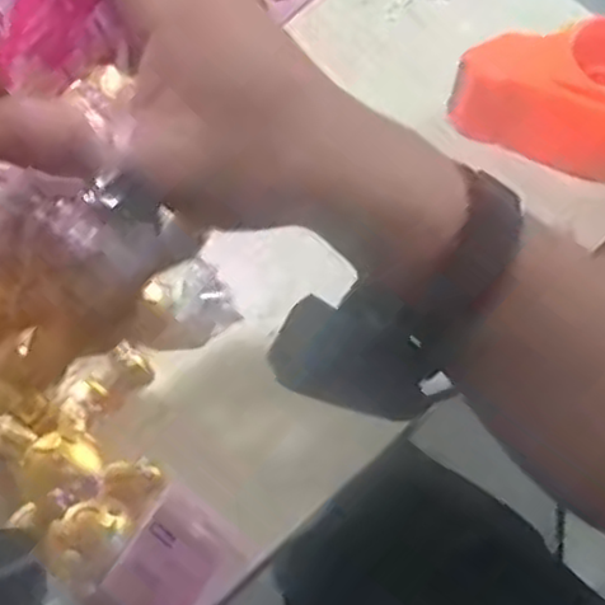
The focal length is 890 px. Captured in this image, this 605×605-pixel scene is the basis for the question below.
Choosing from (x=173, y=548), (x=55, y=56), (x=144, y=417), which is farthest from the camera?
(x=144, y=417)

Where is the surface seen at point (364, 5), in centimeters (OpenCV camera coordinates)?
(4.7, -22.6, 65.9)

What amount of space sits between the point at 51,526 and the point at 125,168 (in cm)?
24.2

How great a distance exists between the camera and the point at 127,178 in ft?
0.839

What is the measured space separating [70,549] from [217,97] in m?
0.264

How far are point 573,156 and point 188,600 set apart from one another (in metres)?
0.367

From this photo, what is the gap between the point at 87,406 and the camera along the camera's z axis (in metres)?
0.480

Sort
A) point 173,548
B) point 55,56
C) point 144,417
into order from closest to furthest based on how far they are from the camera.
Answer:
point 55,56 < point 173,548 < point 144,417

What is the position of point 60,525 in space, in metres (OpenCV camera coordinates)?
(-0.117, 0.107, 0.433)

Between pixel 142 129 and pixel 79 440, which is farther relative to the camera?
pixel 79 440

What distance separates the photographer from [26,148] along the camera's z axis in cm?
24.3

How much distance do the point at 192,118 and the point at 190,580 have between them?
0.869ft

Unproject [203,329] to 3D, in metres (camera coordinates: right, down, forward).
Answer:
(-0.058, 0.015, 0.519)

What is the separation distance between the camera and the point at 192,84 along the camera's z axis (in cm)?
25.7

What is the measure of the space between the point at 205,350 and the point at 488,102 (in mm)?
250

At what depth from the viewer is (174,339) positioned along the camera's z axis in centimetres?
51.8

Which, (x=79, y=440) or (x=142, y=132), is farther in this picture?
(x=79, y=440)

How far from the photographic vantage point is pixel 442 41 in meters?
0.658

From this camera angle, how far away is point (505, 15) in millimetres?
655

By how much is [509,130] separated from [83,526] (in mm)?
365

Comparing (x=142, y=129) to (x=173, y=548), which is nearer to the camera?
(x=142, y=129)

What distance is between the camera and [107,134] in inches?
9.88

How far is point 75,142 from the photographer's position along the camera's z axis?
0.248 m
